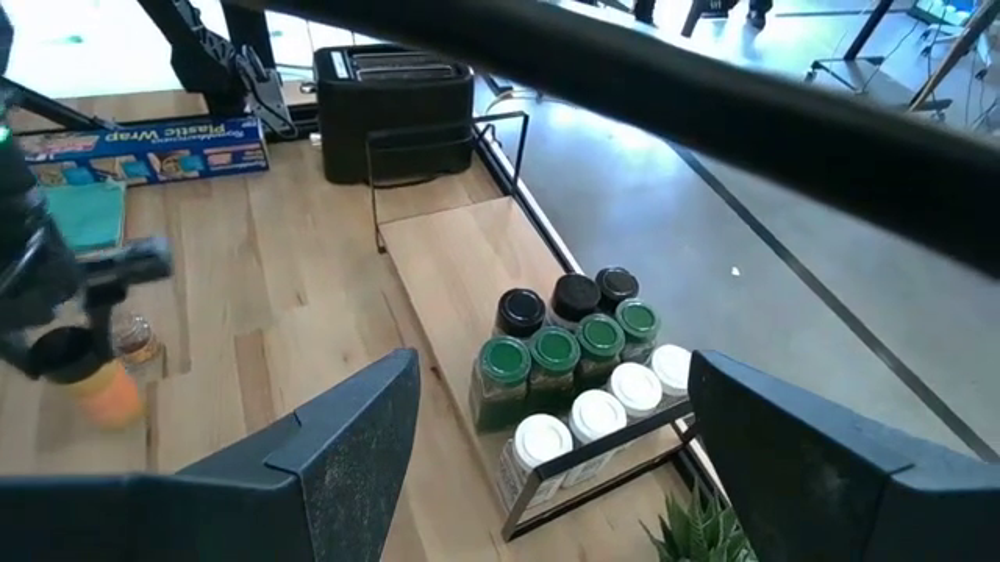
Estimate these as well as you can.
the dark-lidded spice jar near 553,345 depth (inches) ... 17.3
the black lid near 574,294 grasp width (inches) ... 1.7
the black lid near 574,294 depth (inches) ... 18.7
